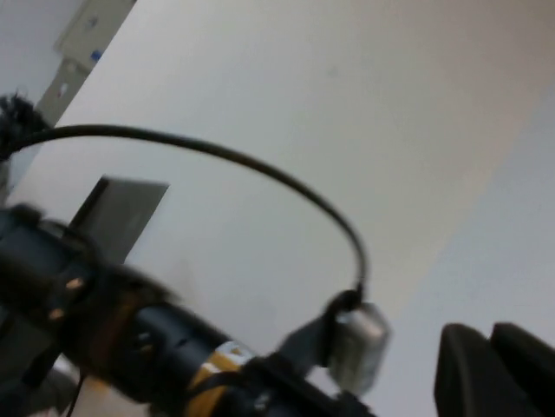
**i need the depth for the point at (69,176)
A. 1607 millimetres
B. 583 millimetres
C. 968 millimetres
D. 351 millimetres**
C. 968 millimetres

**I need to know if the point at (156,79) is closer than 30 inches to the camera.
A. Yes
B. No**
B. No

